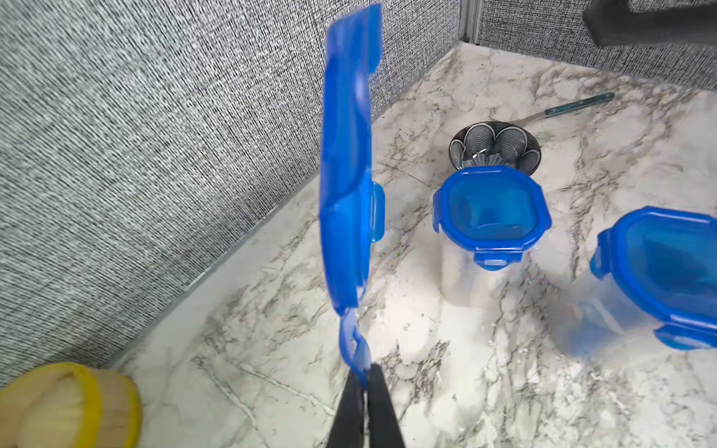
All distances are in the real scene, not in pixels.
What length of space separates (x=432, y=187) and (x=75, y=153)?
426 millimetres

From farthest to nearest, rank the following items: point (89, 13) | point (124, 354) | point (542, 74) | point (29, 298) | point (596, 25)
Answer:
point (542, 74) → point (124, 354) → point (29, 298) → point (89, 13) → point (596, 25)

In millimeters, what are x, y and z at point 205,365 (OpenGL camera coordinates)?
(-180, -156, -331)

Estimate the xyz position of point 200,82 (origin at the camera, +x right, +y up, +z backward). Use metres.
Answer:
(-0.191, 0.159, -0.333)

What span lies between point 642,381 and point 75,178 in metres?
0.59

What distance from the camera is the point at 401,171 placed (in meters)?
0.45

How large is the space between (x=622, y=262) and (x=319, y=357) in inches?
11.09

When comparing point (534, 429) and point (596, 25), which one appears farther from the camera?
point (534, 429)

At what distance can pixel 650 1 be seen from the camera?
1.474ft

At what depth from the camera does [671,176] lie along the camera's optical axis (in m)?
0.37

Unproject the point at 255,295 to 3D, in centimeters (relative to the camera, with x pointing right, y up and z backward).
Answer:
(-13.6, -8.8, -36.8)

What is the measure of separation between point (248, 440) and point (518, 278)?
336 mm

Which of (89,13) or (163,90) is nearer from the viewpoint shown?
(89,13)

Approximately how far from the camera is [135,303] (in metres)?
0.39

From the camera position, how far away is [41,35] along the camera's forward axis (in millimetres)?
239

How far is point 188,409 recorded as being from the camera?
0.31m

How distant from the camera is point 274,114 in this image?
1.356ft

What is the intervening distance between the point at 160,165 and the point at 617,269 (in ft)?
1.49

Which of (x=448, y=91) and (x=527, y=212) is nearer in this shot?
(x=527, y=212)

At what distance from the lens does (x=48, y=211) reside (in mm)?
291

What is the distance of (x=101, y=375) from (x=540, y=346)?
47.7 centimetres

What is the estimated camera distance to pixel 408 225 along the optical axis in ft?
1.28

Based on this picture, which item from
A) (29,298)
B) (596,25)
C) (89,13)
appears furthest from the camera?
(29,298)
